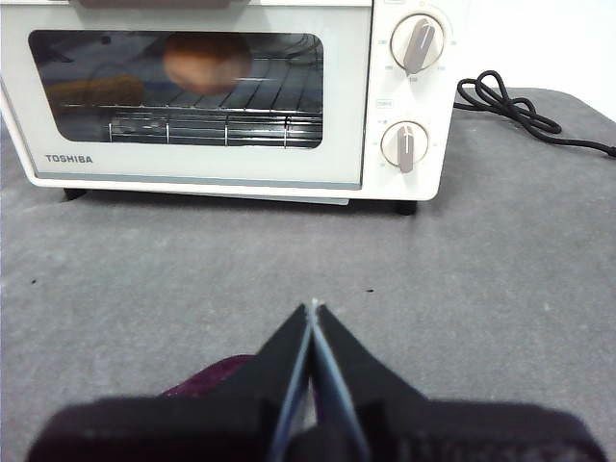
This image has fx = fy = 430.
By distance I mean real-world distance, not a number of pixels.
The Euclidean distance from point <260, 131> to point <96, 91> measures 13 centimeters.
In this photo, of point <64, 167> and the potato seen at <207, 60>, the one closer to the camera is the potato seen at <207, 60>.
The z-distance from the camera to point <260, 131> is 36 centimeters.
